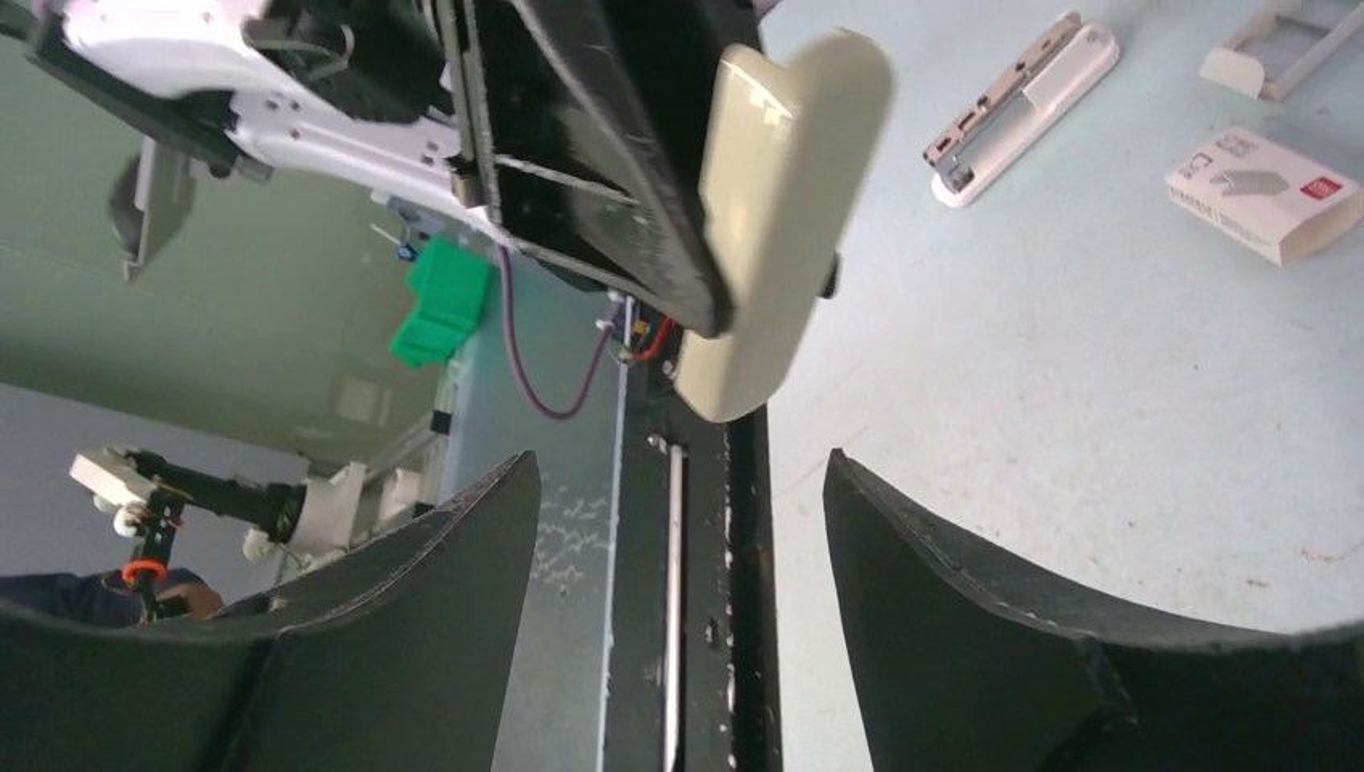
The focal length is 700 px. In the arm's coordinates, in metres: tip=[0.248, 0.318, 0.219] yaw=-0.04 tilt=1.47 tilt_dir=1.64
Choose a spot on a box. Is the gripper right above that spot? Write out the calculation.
Box: at (1285, 205)
Where the gripper would land: (1082, 608)
Offset right in the picture ≈ 0.113 m
Offset up in the picture ≈ 0.115 m
Picture right, in the arm's axes = (cos(yaw), sin(yaw)) = (cos(-0.04), sin(-0.04)) = (0.999, -0.040)
Picture up, in the arm's axes = (-sin(yaw), cos(yaw)) = (0.040, 0.999)
Move = offset right × picture right + offset up × picture up = 0.113 × (0.999, -0.040) + 0.115 × (0.040, 0.999) = (0.117, 0.110) m
Target = tip + move = (0.248, 0.318) + (0.117, 0.110) = (0.365, 0.428) m
Length of the move = √(0.117² + 0.110²) = 0.161 m
Lined up (within 0.02 m)? 0.161 ≥ 0.02, so no
